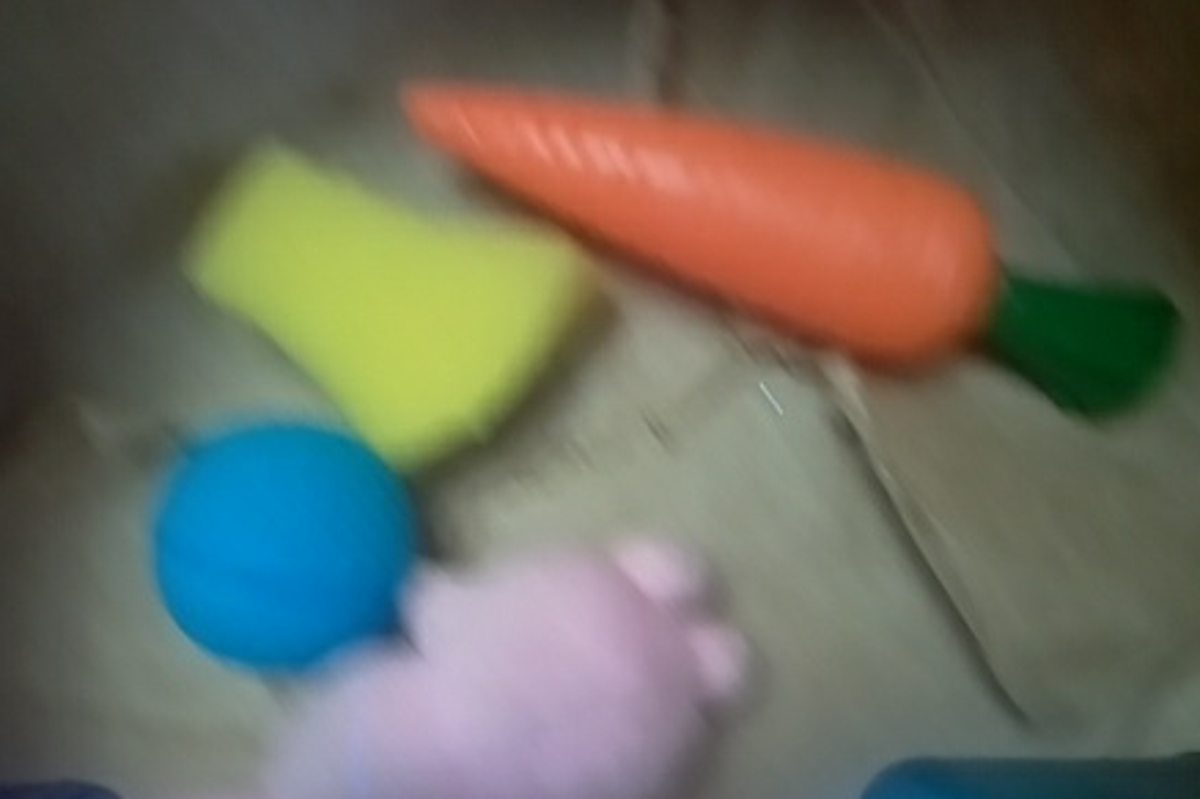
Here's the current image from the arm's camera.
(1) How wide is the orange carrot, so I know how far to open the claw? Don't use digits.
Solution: one inch
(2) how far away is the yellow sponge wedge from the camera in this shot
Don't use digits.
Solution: six inches
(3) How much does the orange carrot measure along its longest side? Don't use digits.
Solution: five inches
